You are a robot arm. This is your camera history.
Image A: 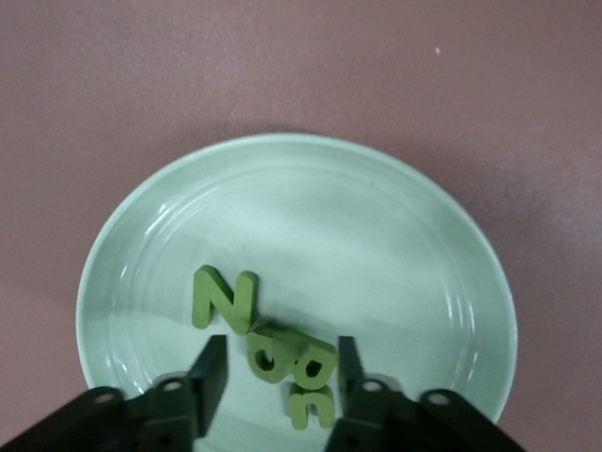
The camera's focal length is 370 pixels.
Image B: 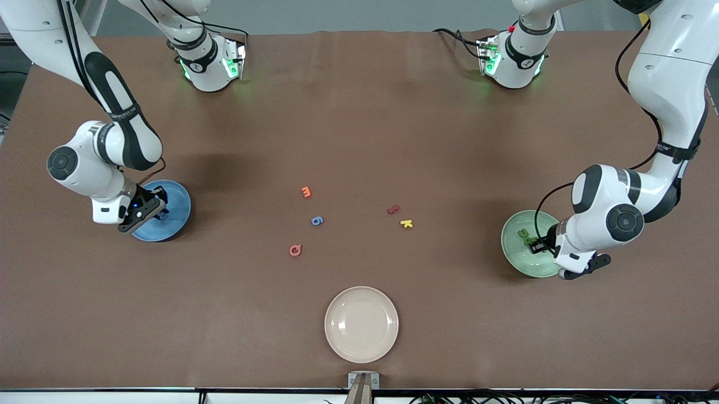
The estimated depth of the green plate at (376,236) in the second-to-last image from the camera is 17 centimetres.
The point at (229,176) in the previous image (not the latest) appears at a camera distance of 16 centimetres.
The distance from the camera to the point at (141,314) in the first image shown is 18 centimetres.
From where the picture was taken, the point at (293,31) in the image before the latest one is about 16 centimetres away.
